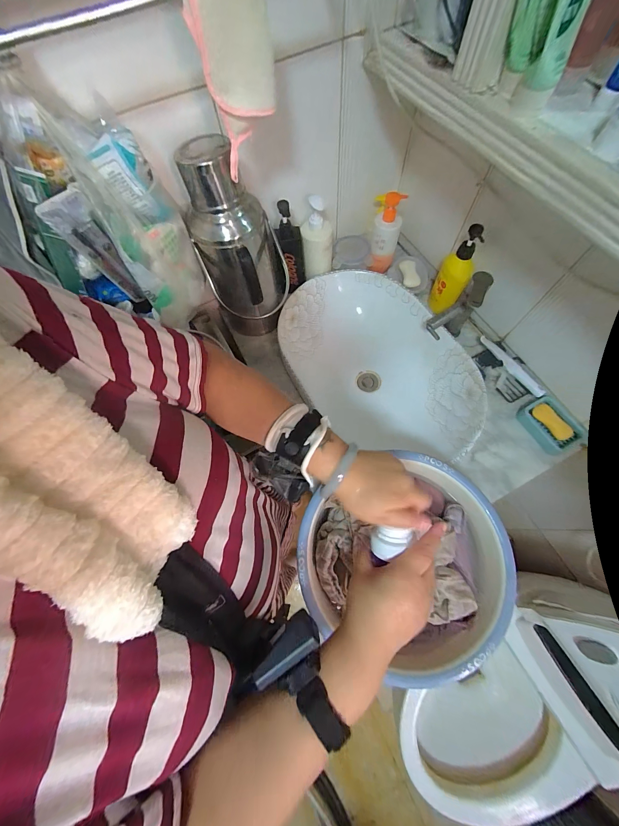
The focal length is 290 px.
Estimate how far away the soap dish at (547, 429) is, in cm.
66.5
